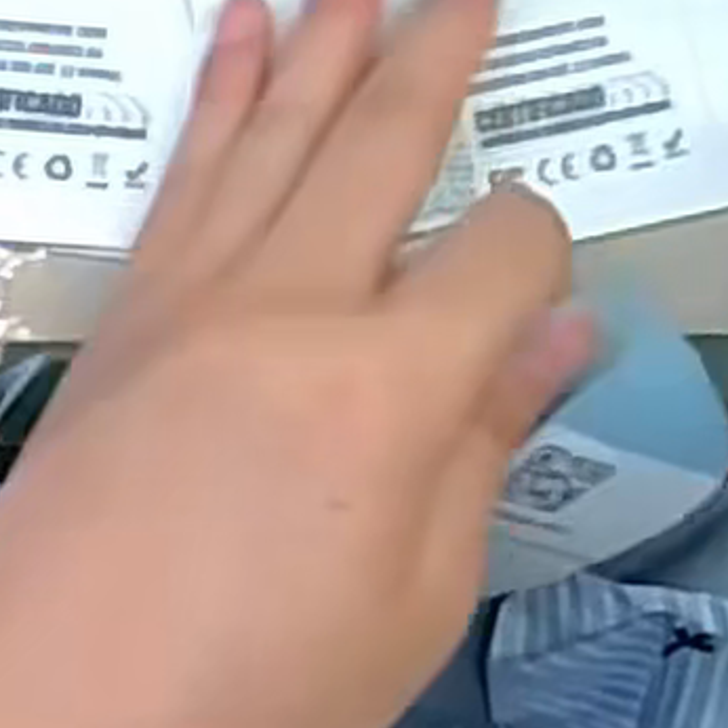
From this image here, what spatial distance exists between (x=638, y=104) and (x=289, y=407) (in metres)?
0.097

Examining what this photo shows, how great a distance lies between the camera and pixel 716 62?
0.273 m

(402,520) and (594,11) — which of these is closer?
(402,520)

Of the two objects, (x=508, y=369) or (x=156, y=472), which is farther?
(x=508, y=369)

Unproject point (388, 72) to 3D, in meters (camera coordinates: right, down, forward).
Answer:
(0.004, -0.044, 0.243)

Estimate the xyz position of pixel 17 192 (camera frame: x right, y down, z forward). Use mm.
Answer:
(-56, -28, 263)

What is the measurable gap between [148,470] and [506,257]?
0.057 m

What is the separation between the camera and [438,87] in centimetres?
24.2

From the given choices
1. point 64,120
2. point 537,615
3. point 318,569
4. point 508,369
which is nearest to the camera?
point 318,569

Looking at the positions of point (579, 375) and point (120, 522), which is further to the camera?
point (579, 375)

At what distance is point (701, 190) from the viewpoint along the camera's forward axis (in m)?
0.272

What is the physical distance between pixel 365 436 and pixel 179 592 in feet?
0.099

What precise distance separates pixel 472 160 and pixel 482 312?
5.4cm

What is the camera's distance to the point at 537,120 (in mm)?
270

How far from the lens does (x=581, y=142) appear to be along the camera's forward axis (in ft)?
0.887

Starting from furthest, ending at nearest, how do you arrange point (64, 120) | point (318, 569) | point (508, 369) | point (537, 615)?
point (537, 615)
point (64, 120)
point (508, 369)
point (318, 569)

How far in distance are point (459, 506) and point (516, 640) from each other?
211 mm

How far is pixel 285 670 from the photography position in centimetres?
20.8

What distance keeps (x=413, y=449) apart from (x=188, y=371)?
32 mm

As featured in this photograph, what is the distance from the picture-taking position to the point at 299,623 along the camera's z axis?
0.679ft

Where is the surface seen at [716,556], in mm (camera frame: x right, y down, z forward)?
(89, 48, 419)

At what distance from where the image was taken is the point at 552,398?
0.240m

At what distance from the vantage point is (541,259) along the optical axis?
0.231 metres
